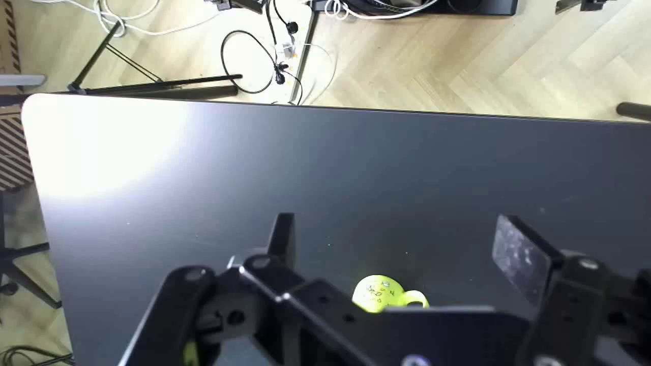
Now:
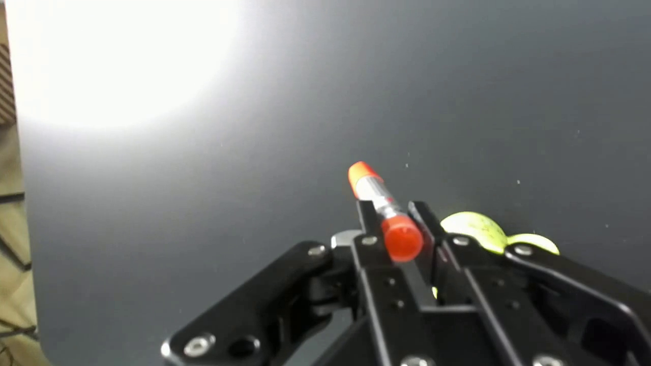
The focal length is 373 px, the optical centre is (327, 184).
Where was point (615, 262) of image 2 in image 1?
[484, 303]
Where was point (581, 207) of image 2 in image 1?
[453, 267]
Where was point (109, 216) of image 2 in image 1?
[121, 287]
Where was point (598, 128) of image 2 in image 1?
[454, 214]
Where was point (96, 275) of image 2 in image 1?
[117, 331]
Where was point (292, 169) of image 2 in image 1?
[250, 249]
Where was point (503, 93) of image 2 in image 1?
[386, 193]
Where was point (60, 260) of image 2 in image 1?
[89, 321]
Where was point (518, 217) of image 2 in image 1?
[413, 276]
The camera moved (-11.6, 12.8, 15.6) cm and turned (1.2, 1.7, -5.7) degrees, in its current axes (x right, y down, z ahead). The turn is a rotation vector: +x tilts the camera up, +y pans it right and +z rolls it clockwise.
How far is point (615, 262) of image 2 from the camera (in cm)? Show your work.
In image 1: (484, 303)
Lens distortion: small
Corrected for the turn = (484, 303) rotated by (-1.2, -1.7, 5.7) degrees = (459, 325)
Shift in x = 459 - 615 = -156 px
Pixels from centre = 459 - 327 = 132 px
Depth = (focal length * move right - pixels from centre * move ahead) / shift = (373 * (-11.6) - 132 * 15.6) / (-156) = (-4326.8 - 2059.2) / (-156) = -6386 / (-156) = 40.9 cm
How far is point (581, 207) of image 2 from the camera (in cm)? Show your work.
In image 1: (453, 267)
Lens distortion: small
Corrected for the turn = (453, 267) rotated by (-1.2, -1.7, 5.7) degrees = (432, 286)
Shift in x = 432 - 581 = -149 px
Pixels from centre = 432 - 327 = 105 px
Depth = (focal length * move right - pixels from centre * move ahead) / shift = (373 * (-11.6) - 105 * 15.6) / (-149) = (-4326.8 - 1638) / (-149) = -5964.8 / (-149) = 40.0 cm
